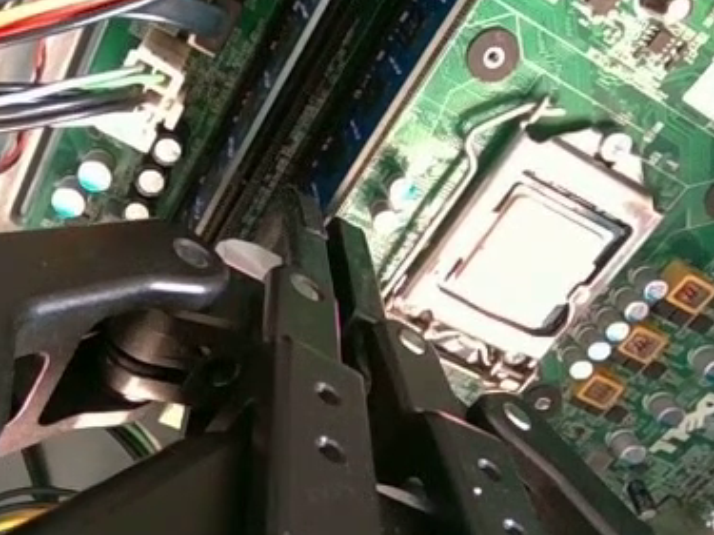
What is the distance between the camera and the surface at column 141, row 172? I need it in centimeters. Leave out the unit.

17.0

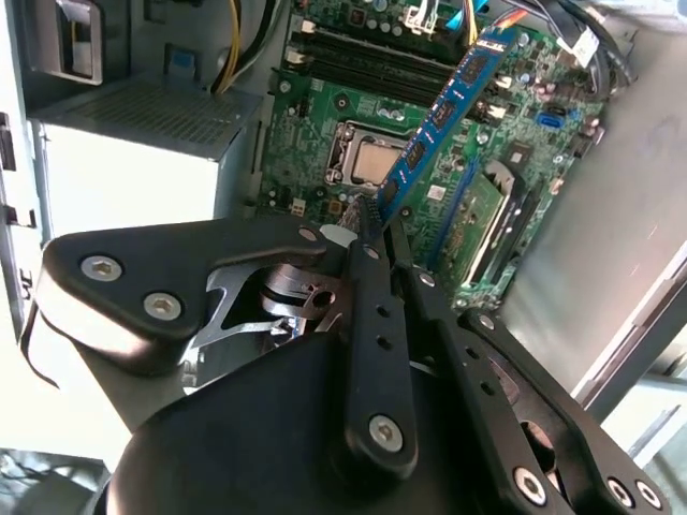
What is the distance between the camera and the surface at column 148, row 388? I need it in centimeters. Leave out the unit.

7.1

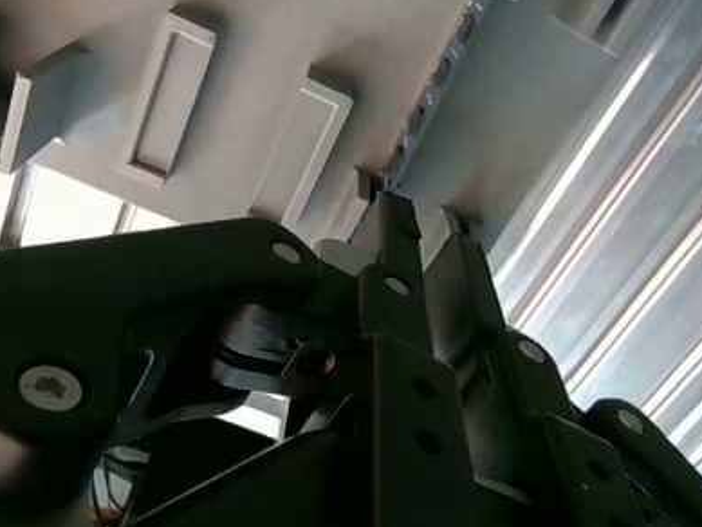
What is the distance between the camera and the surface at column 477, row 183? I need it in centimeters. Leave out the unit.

26.1

